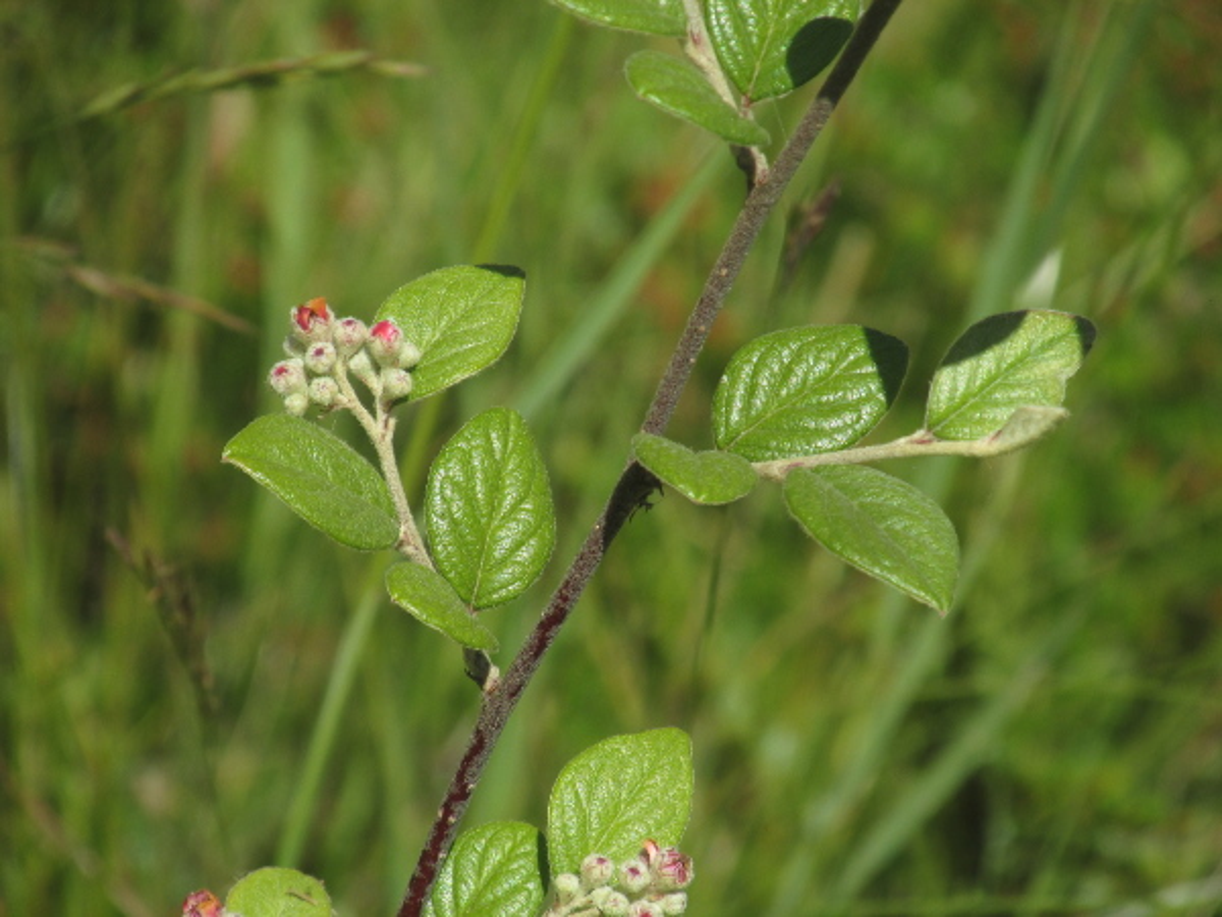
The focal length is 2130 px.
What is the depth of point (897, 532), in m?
0.25
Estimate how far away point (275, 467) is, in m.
0.25
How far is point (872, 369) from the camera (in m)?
0.27
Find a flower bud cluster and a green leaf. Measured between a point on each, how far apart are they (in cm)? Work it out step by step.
Flower bud cluster: at (341, 357), depth ≈ 27.2 cm
Green leaf: at (489, 510), depth ≈ 26.9 cm
Offset in the image plane ≈ 2.7 cm
Depth offset = 27.2 - 26.9 = 0.3 cm
Distance = sqrt(offset in the image plane^2 + depth offset^2) = sqrt(2.7^2 + 0.3^2) = 2.7 cm
